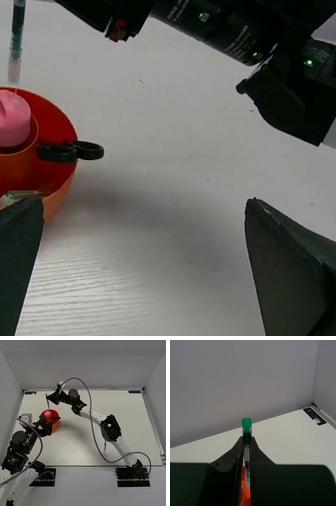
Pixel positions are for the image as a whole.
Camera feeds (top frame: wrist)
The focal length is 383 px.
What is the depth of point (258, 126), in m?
0.660
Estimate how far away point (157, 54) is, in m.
0.677
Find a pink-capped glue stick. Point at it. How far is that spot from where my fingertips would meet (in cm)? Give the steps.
Where the fingertips would meet: pixel (142, 205), depth ~ 14.9 cm
Pink-capped glue stick: pixel (4, 118), depth ~ 33.4 cm
Ahead = object depth - fingertip depth = 33.4 - 14.9 = 18.5 cm
Right of the fingertips ~ -12.8 cm
Down from the fingertips ~ -5.6 cm
Distance = sqrt(ahead**2 + right**2 + down**2) = sqrt(18.5**2 + (-12.8)**2 + (-5.6)**2) = 23.2 cm
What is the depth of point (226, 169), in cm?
58.5
